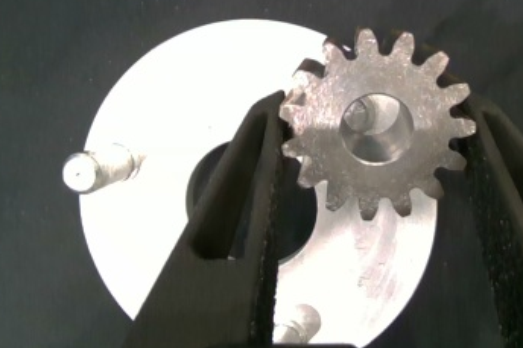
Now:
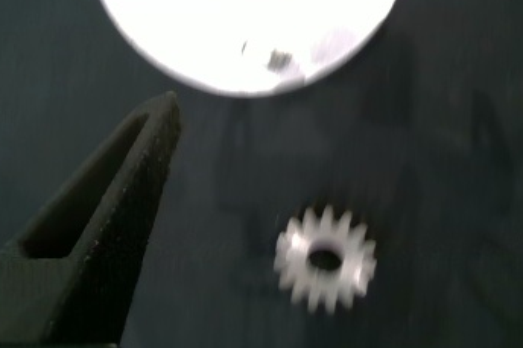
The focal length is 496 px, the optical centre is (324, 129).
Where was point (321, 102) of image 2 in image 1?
out of view
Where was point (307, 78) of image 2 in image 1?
out of view
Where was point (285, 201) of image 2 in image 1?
out of view
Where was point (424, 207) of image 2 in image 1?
out of view
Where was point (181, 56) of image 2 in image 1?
hidden
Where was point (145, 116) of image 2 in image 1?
on the gripper
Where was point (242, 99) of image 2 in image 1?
out of view
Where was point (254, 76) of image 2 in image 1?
out of view
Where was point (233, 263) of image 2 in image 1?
out of view
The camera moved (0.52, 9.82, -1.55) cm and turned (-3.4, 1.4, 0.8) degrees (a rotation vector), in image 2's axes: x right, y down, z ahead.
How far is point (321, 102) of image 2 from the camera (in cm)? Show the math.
In image 1: out of view, so can't triangulate
Depth by eye ~ 21.6 cm
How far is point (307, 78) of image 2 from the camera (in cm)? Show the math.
In image 1: out of view, so can't triangulate
Depth by eye ~ 20.6 cm
